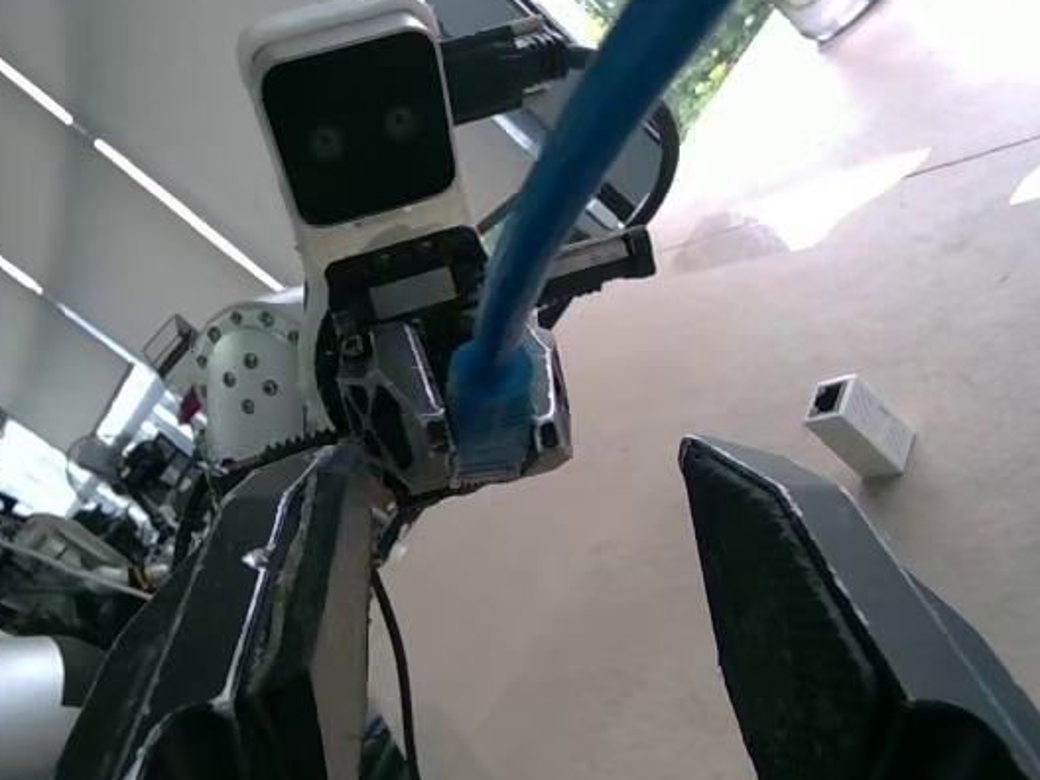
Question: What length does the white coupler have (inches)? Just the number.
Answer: 1.6

